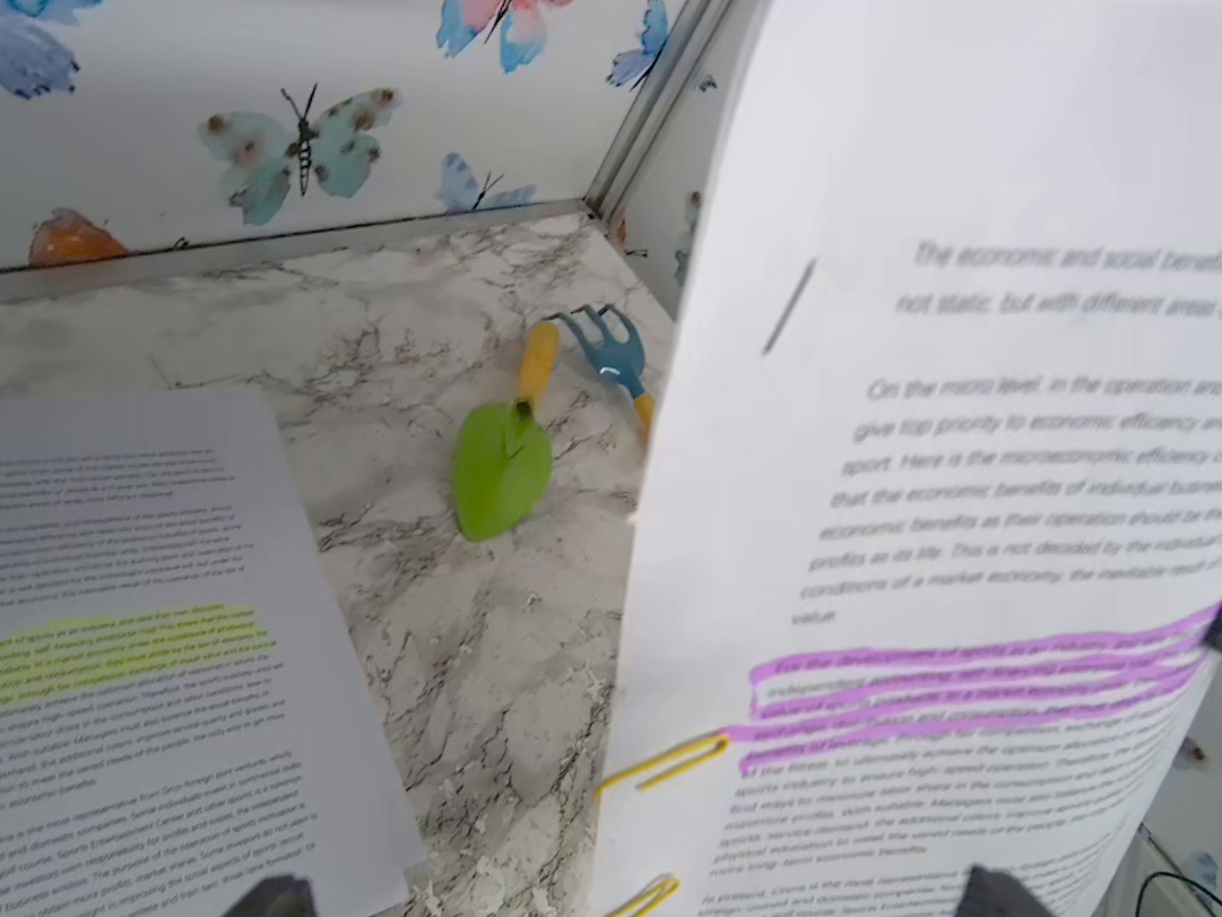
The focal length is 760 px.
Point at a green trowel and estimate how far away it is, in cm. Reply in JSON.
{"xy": [501, 460], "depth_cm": 53.6}
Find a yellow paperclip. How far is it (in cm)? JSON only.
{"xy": [659, 890], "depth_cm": 17.9}
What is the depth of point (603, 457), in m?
0.623
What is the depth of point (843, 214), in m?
0.097
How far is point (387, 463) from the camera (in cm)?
51.4
